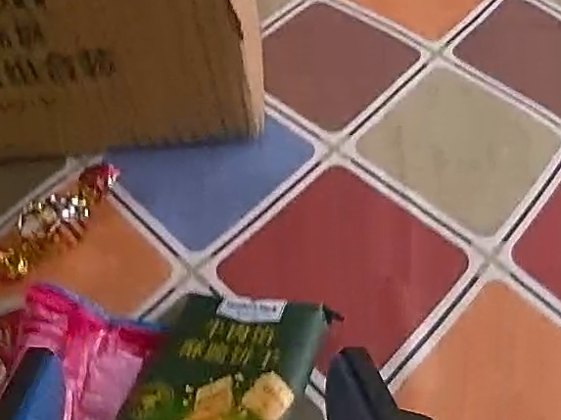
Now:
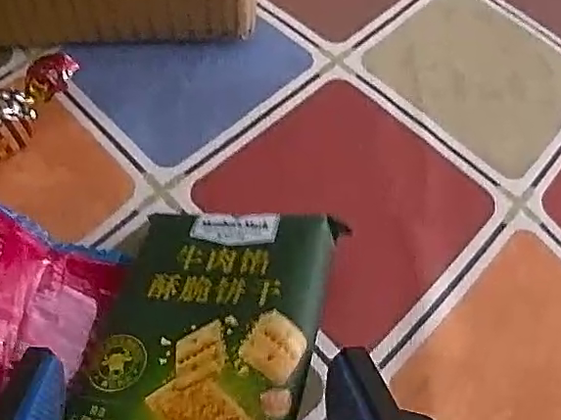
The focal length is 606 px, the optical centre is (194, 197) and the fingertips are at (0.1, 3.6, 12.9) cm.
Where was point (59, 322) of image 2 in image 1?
[113, 377]
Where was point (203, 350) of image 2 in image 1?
[216, 396]
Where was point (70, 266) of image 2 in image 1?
[122, 335]
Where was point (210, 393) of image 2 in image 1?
out of view
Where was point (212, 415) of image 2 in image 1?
out of view
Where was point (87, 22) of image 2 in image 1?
[124, 132]
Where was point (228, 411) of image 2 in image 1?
out of view
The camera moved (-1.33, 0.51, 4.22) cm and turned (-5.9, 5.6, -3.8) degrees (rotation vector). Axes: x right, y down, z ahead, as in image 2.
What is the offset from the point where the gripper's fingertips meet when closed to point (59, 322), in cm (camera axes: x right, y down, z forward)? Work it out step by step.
In image 1: (113, 377)
Lens distortion: too large to triangulate
Depth by eye ~ 13.3 cm
Right of the camera = (x - centre x) * depth / focal length = (59 - 194) * 13.3 / 606 = -3.0 cm
Down from the camera = (y - centre y) * depth / focal length = (322 - 197) * 13.3 / 606 = 2.7 cm
Offset = (right, down, depth) - fingertips = (-3.0, 2.7, 13.3) - (0.1, 3.6, 12.9) = (-3.1, -0.9, 0.4) cm
Between the fingers? maybe
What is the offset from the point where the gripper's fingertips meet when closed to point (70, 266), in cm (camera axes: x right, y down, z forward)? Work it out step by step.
In image 1: (122, 335)
Lens distortion: too large to triangulate
Depth by eye ~ 14.3 cm
Right of the camera = (x - centre x) * depth / focal length = (70 - 194) * 14.3 / 606 = -2.9 cm
Down from the camera = (y - centre y) * depth / focal length = (266 - 197) * 14.3 / 606 = 1.6 cm
Offset = (right, down, depth) - fingertips = (-2.9, 1.6, 14.3) - (0.1, 3.6, 12.9) = (-3.0, -2.0, 1.4) cm
Between the fingers? no
